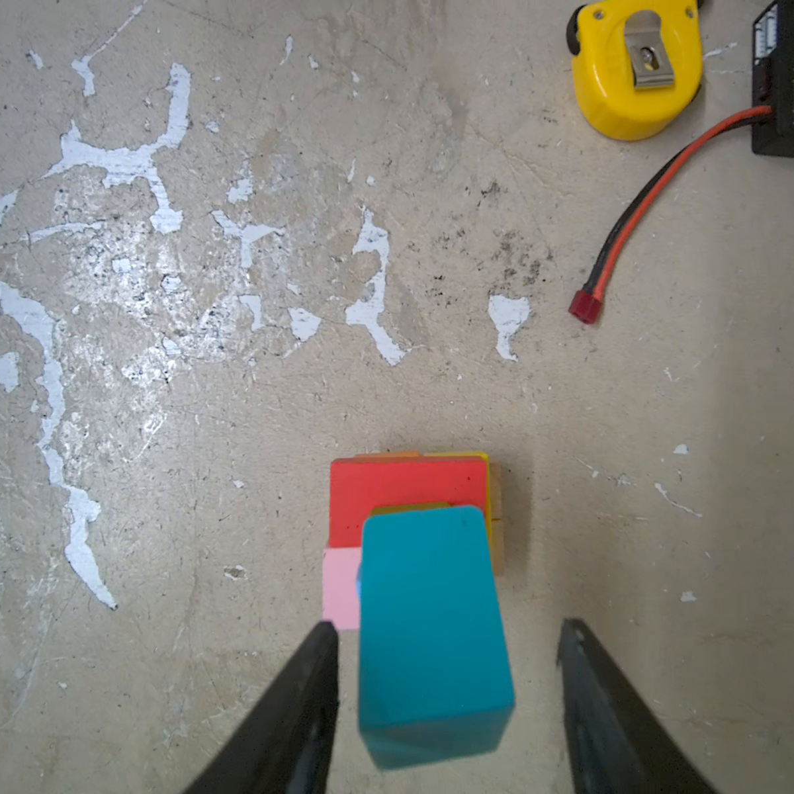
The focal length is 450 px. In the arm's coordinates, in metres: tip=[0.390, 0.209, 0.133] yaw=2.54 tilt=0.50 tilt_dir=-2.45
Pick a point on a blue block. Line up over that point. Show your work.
Blue block: pixel (437, 690)
Spot straight below the gripper: (442, 649)
Offset right in the image: about -0.002 m
Offset up in the image: about -0.002 m
Image right, in the arm's axes = (cos(yaw), sin(yaw)) = (cos(2.54), sin(2.54)) = (-0.824, 0.566)
Image up, in the arm's axes = (-sin(yaw), cos(yaw)) = (-0.566, -0.824)
Move = offset right * image right + offset up * image up = -0.002 * (-0.824, 0.566) + (-0.002) * (-0.566, -0.824) = (0.003, 0.001) m
New position = tip + move = (0.390, 0.209) + (0.003, 0.001) = (0.393, 0.210) m
Distance to move = sqrt(0.003^2 + 0.001^2) = 0.003 m
Lined up already (within 0.02 m)? 0.003 < 0.02, so yes
